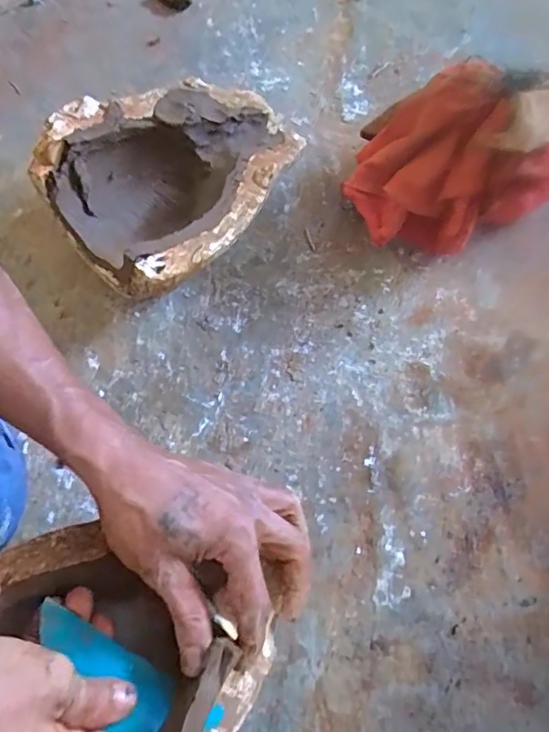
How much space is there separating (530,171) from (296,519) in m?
0.339

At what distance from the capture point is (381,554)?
432mm

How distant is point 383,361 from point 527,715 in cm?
28.5

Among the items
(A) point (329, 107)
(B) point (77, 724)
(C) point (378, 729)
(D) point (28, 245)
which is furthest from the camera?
(A) point (329, 107)

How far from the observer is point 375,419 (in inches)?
18.51

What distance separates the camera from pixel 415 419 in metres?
0.468

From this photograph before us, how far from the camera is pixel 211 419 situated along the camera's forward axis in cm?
46.7

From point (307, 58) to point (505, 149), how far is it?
11.81 inches

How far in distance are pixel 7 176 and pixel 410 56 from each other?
1.583 ft

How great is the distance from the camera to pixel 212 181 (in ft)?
1.696

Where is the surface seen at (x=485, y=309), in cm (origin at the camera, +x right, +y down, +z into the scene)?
(20.1, -5.3, 49.9)

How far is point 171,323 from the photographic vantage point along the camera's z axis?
498mm

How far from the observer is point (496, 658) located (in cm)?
40.8

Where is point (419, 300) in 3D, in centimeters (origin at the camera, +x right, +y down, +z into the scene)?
(14.0, -6.3, 50.7)

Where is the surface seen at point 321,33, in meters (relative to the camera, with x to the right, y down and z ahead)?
(0.058, -0.406, 0.630)

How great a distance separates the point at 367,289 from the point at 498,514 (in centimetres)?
22.8

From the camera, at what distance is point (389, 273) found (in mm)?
518

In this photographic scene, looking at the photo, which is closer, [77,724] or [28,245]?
[77,724]

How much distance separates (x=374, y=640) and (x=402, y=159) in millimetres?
399

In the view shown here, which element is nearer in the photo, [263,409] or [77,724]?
[77,724]

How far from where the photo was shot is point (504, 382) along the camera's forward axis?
0.475 m

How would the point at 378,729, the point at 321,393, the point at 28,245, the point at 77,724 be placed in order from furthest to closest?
the point at 28,245 → the point at 321,393 → the point at 378,729 → the point at 77,724

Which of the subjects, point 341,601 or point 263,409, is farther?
point 263,409
